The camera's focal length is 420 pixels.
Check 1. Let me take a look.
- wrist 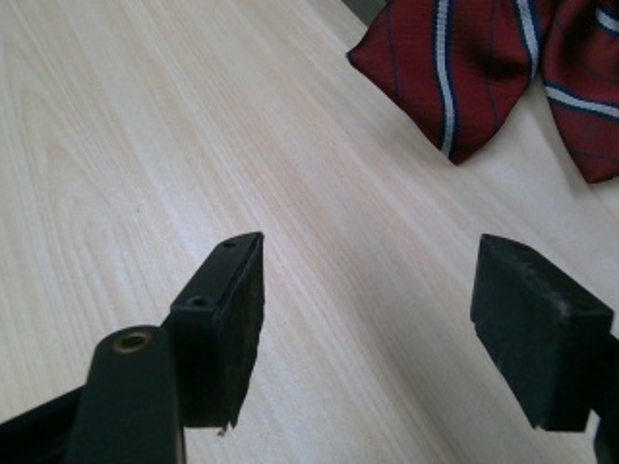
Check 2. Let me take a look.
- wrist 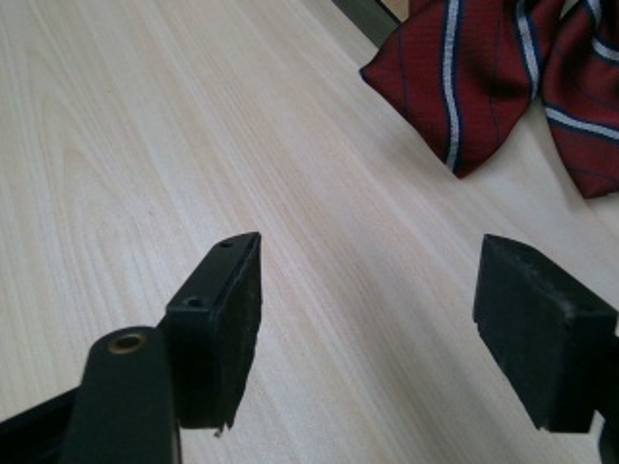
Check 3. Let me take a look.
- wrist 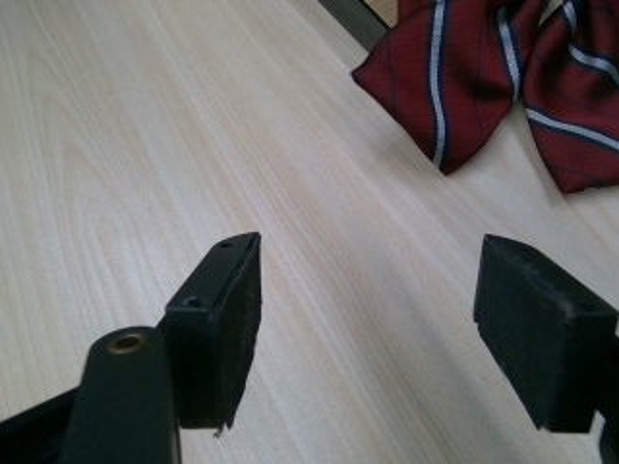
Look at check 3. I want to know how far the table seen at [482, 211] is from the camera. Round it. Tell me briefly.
Close to 17 cm.

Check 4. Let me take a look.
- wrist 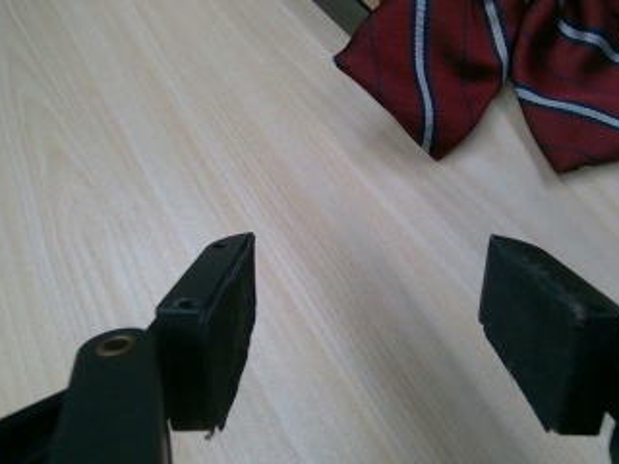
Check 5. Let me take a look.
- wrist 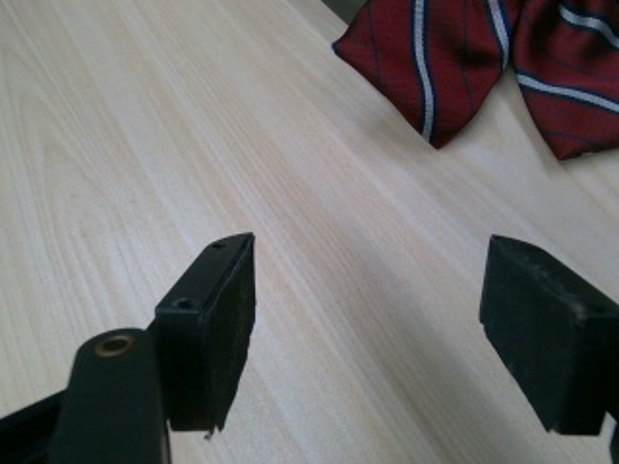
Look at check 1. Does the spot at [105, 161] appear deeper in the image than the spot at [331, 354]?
Yes.

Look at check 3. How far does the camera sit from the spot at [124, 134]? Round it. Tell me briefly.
That's 22 cm.

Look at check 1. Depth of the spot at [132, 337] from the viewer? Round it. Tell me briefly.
That's 7 cm.

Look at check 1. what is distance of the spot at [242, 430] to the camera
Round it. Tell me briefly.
The spot at [242, 430] sits about 15 cm away.

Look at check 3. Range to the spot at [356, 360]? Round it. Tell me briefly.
Maybe 16 cm.

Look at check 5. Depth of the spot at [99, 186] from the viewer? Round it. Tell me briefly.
About 20 cm.

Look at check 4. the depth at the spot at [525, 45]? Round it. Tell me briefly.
Somewhere near 17 cm.

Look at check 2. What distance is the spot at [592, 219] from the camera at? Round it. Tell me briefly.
Somewhere near 16 cm.

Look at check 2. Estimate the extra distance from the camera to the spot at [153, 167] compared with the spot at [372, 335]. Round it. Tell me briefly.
Approximately 5 cm.

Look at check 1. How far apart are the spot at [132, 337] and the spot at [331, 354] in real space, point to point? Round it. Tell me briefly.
10 cm or so.

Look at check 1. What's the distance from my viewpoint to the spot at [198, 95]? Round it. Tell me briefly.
Maybe 20 cm.

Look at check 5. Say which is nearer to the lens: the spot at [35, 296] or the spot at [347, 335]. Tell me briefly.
It's the spot at [347, 335].

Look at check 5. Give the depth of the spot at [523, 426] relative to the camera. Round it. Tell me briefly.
About 14 cm from the camera.

